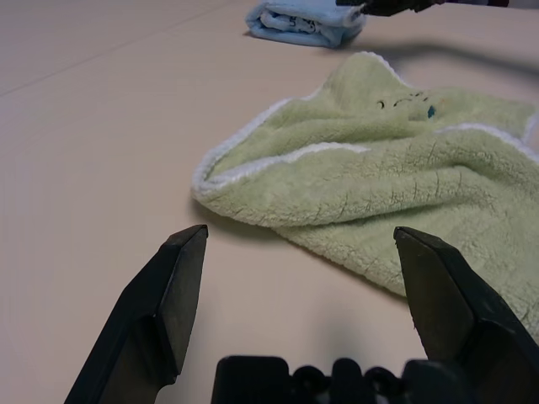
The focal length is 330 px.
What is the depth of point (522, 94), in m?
0.356
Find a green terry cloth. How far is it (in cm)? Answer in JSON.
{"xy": [350, 162], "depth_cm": 24.7}
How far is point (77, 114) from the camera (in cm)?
32.3
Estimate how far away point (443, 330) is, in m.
0.085
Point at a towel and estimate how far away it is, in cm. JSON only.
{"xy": [313, 23], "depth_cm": 44.9}
